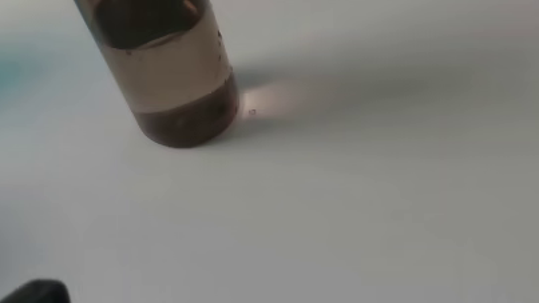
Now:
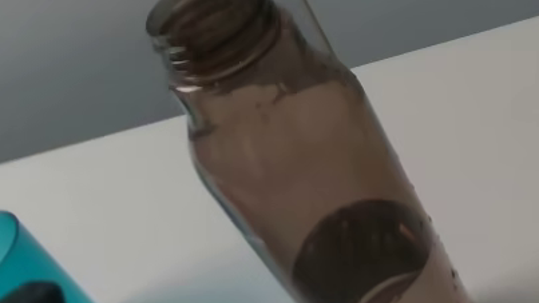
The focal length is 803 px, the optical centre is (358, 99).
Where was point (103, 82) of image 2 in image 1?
out of view
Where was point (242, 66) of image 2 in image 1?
out of view
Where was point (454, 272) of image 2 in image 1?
[219, 34]
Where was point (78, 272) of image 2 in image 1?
out of view
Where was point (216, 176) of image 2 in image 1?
out of view
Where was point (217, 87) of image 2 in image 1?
out of view
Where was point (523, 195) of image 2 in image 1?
[279, 1]
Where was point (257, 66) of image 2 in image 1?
out of view
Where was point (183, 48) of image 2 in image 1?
out of view
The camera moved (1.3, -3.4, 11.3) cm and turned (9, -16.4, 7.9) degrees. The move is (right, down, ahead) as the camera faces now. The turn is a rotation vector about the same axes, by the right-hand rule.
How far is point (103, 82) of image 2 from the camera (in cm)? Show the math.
Match in image 1: out of view, so can't triangulate
Estimated depth ~ 78.7 cm
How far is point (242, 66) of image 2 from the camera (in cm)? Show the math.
Match in image 1: out of view, so can't triangulate
Estimated depth ~ 25.1 cm
